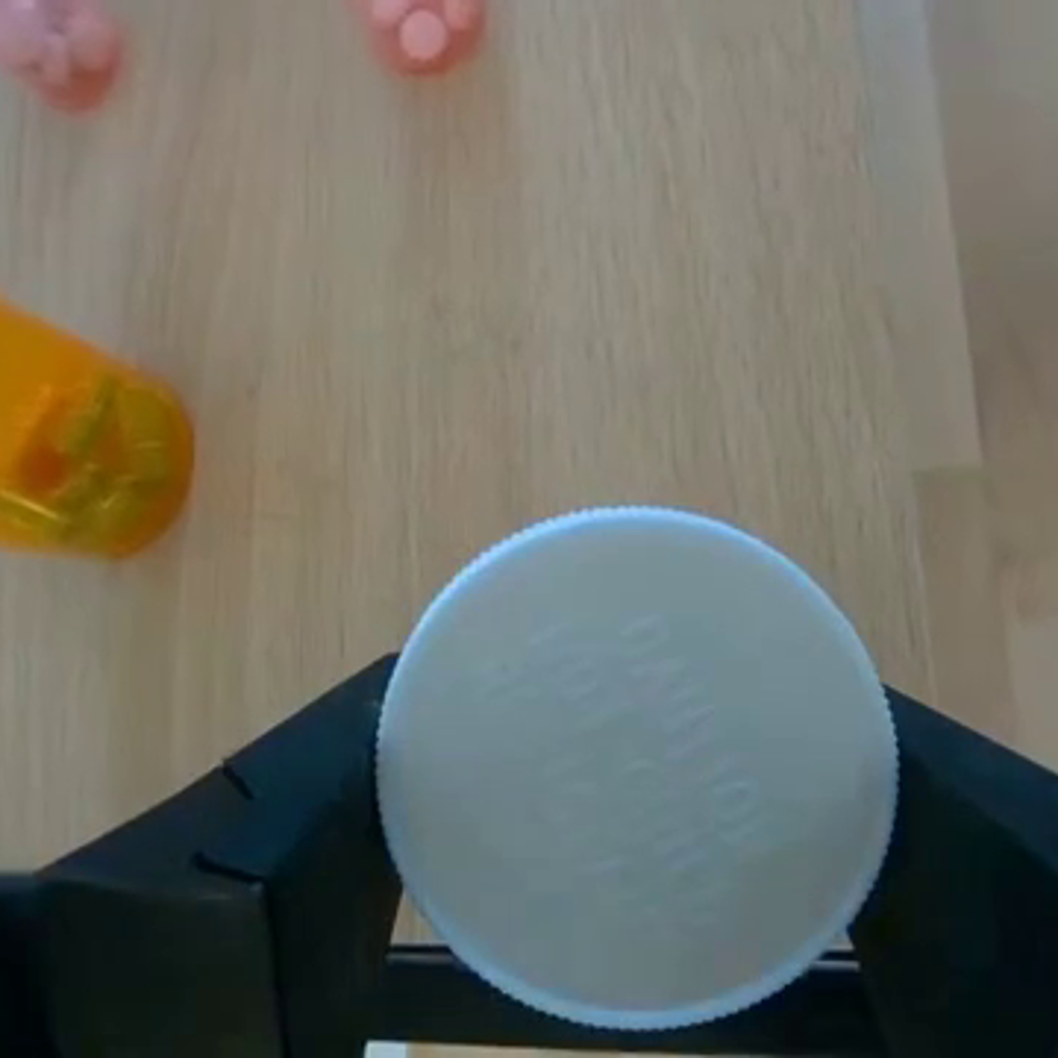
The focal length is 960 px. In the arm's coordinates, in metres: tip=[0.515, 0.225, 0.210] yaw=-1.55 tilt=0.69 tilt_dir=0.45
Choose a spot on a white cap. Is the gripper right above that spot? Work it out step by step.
White cap: pixel (636, 771)
Where the gripper would land: (621, 705)
Gap right in the picture: about 0.007 m
Gap up in the picture: about -0.008 m
Picture right, in the arm's axes = (cos(yaw), sin(yaw)) = (cos(-1.55), sin(-1.55)) = (0.021, -1.000)
Picture up, in the arm's axes = (-sin(yaw), cos(yaw)) = (1.000, 0.021)
Move = gap right * picture right + gap up * picture up = 0.007 * (0.021, -1.000) + (-0.008) * (1.000, 0.021) = (-0.008, -0.007) m
Goal = tip + move = (0.515, 0.225) + (-0.008, -0.007) = (0.507, 0.218) m
Length of the move = sqrt((-0.008)^2 + (-0.007)^2) = 0.011 m
Lined up (within 0.02 m)? 0.011 < 0.02, so yes
